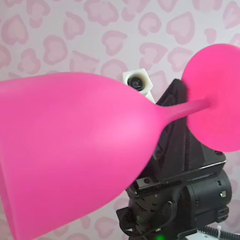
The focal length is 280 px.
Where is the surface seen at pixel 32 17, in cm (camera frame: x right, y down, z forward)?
(-23.6, -25.4, 72.2)

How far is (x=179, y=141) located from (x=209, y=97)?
4.8cm

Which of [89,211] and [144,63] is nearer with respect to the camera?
[89,211]

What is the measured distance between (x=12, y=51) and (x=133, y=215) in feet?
1.86

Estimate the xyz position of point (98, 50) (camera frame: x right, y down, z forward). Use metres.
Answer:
(-0.062, -0.172, 0.748)

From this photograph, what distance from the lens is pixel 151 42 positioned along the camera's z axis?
76.2 cm

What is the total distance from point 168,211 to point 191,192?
36 millimetres

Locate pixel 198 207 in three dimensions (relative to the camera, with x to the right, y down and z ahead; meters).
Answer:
(0.089, 0.097, 0.333)

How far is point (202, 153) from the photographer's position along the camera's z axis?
27.3cm

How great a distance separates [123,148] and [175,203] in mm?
169

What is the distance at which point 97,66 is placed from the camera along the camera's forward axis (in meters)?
0.75

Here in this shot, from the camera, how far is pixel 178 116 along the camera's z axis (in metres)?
0.22

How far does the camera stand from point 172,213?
306 millimetres

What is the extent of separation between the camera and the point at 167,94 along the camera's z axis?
256 millimetres

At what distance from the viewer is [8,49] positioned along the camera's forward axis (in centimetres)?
71.8

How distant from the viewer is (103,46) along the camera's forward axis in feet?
2.46

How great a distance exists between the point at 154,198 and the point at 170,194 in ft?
0.05

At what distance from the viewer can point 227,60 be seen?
0.21m
